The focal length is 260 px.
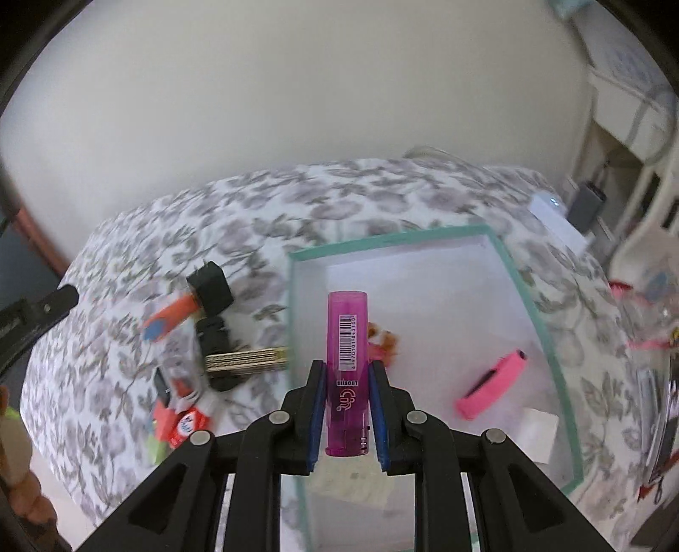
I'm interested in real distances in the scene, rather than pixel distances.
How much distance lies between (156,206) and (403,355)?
64.2 centimetres

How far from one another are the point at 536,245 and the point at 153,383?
0.519m

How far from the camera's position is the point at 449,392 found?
20.1 cm

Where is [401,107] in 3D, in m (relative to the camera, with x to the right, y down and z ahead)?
(0.100, -0.337, 0.361)

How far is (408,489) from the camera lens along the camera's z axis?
16.3 cm

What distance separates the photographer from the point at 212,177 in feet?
1.624

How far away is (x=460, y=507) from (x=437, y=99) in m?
0.512

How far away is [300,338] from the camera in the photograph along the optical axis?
25.1 cm

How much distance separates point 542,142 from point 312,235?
50.0cm

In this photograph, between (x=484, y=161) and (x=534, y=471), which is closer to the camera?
(x=534, y=471)

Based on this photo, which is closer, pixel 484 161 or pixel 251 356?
pixel 251 356

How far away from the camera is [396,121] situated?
385mm

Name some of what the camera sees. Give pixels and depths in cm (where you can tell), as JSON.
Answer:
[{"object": "pink band", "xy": [492, 389]}, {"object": "black toy car", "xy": [214, 336], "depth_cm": 23.4}, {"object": "black charger", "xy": [210, 289], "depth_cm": 25.7}, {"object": "purple lighter", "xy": [346, 331], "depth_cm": 12.1}, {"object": "gold patterned box", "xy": [246, 359], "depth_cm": 21.7}, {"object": "red bottle", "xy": [187, 425], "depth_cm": 19.5}]

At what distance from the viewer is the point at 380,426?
0.261 ft

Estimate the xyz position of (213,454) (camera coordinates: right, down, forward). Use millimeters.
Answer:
(-39, 46, 60)

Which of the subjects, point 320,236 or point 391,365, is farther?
point 320,236

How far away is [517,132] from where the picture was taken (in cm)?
34.3

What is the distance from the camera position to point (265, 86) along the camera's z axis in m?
0.340
